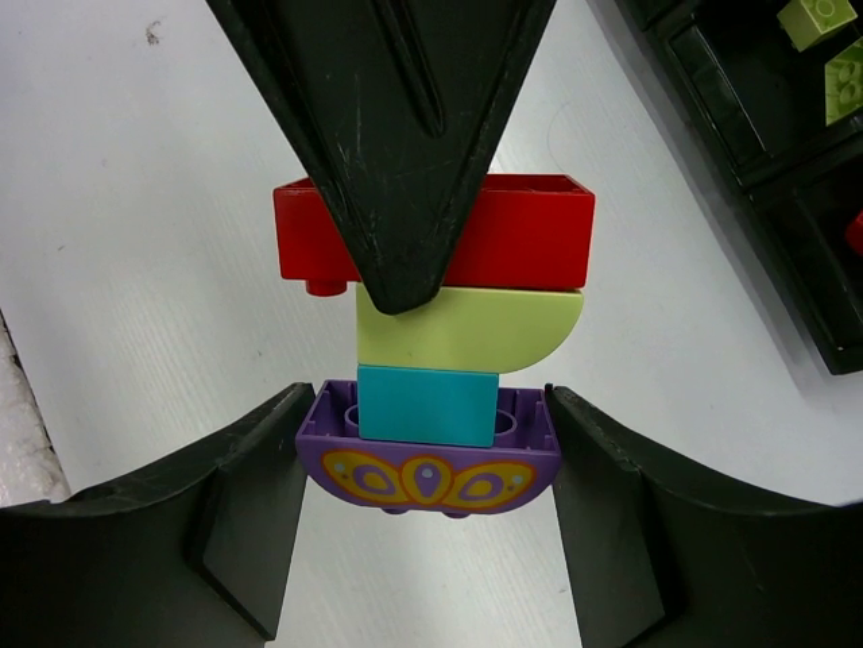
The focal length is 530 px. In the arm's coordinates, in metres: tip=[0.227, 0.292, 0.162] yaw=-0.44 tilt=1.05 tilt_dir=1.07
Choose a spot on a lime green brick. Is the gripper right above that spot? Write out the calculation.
Lime green brick: at (811, 20)
Spot straight below the gripper: (427, 396)
Gap right in the image ~ 0.265 m
Gap up in the image ~ 0.252 m
Image right, in the arm's axes = (cos(yaw), sin(yaw)) = (cos(-0.44), sin(-0.44)) = (0.905, -0.426)
Image up, in the arm's axes = (-sin(yaw), cos(yaw)) = (0.426, 0.905)
Move = gap right * image right + gap up * image up = 0.265 * (0.905, -0.426) + 0.252 * (0.426, 0.905) = (0.347, 0.115) m
New position = tip + move = (0.227, 0.292) + (0.347, 0.115) = (0.574, 0.407) m
Distance to move = sqrt(0.347**2 + 0.115**2) = 0.366 m
Lined up (within 0.02 m)? 0.366 >= 0.02, so no
